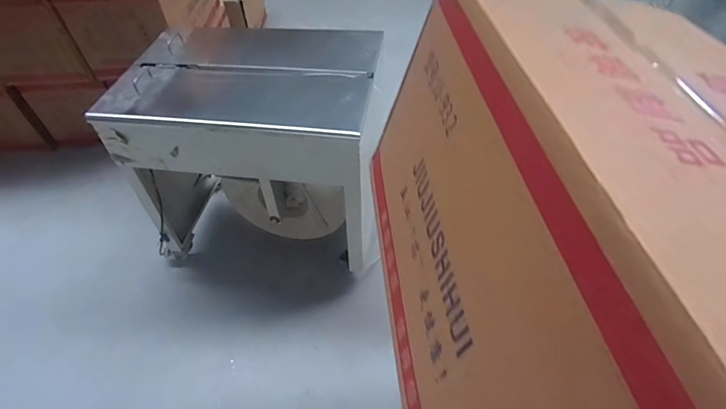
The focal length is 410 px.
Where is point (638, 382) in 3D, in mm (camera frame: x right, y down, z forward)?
(154, 100, 241)

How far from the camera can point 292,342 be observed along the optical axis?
1.568m

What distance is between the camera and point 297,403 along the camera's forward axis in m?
1.386

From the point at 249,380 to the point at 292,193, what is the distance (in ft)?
2.296

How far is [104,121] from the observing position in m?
1.138

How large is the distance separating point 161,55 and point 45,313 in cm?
118.9

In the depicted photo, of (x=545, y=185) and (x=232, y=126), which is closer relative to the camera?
(x=545, y=185)

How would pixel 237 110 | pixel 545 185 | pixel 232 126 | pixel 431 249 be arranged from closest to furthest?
pixel 545 185 → pixel 431 249 → pixel 232 126 → pixel 237 110

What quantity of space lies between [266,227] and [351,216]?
0.534m

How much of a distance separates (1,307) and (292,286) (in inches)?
47.48

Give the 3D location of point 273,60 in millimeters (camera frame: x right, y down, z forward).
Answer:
(-308, -483, 1384)

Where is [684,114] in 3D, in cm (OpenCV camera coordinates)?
(30.8, -8.6, 42.2)

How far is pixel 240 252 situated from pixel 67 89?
1.335 meters

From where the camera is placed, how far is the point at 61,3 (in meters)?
1.630

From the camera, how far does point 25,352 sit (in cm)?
151.1

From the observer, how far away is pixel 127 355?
1.566m

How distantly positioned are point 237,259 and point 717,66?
5.179 ft

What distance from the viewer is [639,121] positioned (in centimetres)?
39.1

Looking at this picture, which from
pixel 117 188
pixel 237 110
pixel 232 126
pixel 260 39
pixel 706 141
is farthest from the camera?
pixel 117 188

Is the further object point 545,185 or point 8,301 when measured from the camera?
point 8,301

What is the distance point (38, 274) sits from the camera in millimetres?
1705

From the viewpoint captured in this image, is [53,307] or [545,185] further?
[53,307]

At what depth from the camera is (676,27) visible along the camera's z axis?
2.152ft
